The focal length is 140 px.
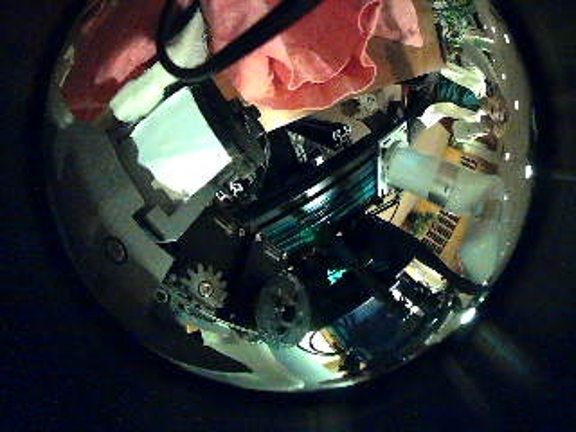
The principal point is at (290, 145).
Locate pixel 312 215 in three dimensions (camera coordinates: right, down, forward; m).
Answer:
(0.041, 0.128, 0.232)

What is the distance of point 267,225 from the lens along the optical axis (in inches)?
7.93

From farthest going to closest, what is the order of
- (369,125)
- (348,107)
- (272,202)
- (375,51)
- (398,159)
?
1. (348,107)
2. (369,125)
3. (398,159)
4. (272,202)
5. (375,51)

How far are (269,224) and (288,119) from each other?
0.179m

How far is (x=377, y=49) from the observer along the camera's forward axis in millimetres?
127

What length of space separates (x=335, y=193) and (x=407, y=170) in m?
0.164

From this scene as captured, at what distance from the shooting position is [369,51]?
124mm

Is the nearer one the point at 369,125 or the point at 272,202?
the point at 272,202

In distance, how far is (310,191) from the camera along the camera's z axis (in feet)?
0.702

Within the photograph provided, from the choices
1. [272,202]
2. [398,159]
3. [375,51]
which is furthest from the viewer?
[398,159]

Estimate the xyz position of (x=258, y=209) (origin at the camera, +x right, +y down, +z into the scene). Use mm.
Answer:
(-50, 102, 202)

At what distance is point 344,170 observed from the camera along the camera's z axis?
0.231 meters

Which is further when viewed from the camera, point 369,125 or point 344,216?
point 369,125

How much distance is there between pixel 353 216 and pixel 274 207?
216 millimetres

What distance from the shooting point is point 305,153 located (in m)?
0.627

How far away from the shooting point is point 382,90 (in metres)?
1.087

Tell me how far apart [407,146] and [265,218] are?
346mm

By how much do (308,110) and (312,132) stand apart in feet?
0.714

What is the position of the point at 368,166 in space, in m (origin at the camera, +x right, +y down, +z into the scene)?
(0.160, 0.043, 0.255)

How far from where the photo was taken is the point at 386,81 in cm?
14.5

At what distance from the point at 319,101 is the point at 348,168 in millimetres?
170

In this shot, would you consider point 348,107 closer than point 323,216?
No

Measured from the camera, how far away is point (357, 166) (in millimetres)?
247
